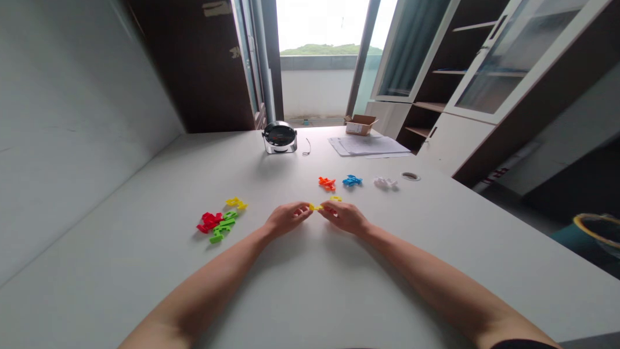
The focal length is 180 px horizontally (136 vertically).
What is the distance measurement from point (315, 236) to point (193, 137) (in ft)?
3.339

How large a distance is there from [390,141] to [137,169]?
1189mm

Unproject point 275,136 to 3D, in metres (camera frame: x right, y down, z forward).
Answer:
(-0.150, -0.217, 0.758)

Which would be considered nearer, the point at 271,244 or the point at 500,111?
the point at 271,244

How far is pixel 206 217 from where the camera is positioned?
1.602ft

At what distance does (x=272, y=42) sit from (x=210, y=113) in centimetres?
120.4

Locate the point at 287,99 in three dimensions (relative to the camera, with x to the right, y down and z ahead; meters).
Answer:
(-0.407, -1.763, 3.085)

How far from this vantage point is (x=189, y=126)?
40.47 inches

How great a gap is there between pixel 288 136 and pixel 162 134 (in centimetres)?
66.5

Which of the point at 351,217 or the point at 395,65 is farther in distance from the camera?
the point at 395,65

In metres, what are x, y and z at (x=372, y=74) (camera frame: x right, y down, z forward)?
(0.686, -1.460, 1.993)

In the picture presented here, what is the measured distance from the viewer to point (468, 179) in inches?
64.92

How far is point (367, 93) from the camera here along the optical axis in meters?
2.030

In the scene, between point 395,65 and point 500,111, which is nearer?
point 500,111

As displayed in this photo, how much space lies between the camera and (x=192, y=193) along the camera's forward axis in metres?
0.650

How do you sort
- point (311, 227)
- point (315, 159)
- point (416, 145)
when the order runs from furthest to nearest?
point (416, 145), point (315, 159), point (311, 227)

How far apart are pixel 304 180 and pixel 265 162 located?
24.1 cm

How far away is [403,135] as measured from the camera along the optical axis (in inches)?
79.71

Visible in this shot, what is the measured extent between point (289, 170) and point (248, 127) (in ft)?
1.985

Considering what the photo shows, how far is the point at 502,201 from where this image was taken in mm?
1850

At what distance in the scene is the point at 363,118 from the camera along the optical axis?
104.4 centimetres

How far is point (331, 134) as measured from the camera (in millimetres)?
1050

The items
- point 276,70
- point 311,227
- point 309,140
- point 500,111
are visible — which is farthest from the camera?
point 276,70
